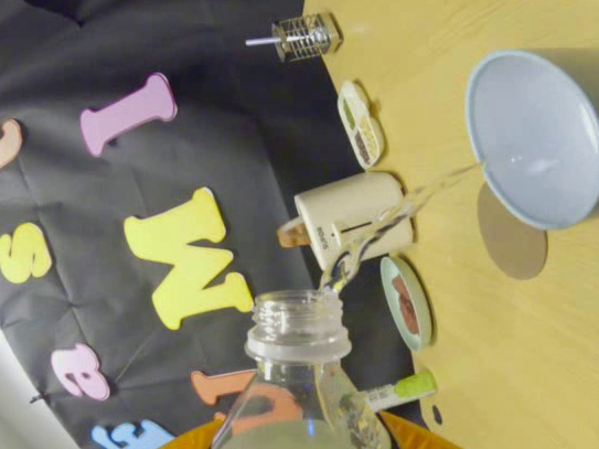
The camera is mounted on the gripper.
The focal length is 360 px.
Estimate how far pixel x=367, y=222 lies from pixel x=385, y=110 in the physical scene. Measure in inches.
Straight-line distance, pixel x=385, y=110 to pixel x=367, y=222: 9.9 inches.
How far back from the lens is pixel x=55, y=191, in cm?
From the lens, pixel x=55, y=191 is about 84.4 centimetres away.
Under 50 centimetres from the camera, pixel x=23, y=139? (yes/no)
no
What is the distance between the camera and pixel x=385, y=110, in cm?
Relative to the camera, pixel x=385, y=110 sits at a depth of 59.3 centimetres.
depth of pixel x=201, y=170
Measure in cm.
The camera is separated from pixel x=201, y=170 by 80.7 centimetres.
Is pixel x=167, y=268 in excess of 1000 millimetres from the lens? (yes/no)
no
